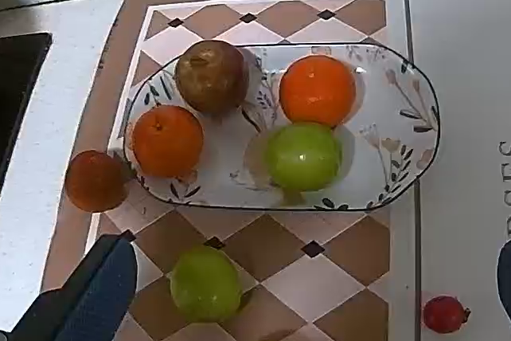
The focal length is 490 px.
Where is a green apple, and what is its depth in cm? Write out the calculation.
Location: (302, 156)
Edge pixels: (266, 166), (342, 149)
Size in the image = sqrt((342 - 266)**2 + (166 - 149)**2) = 78 px
Physical size ~ 5.9 cm
Depth = focal length * physical size / size in the image = 490 * 5.9 / 78 = 37.1 cm
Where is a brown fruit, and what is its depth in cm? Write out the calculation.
Location: (211, 76)
Edge pixels: (209, 116), (214, 40)
Size in the image = sqrt((214 - 209)**2 + (116 - 40)**2) = 76 px
Physical size ~ 6.6 cm
Depth = focal length * physical size / size in the image = 490 * 6.6 / 76 = 42.6 cm
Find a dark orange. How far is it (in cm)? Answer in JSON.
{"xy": [95, 180], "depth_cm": 39.4}
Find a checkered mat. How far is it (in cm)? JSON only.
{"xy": [318, 282], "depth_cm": 37.1}
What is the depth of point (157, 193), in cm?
39.8
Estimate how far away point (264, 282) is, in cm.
37.6
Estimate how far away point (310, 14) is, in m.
0.509
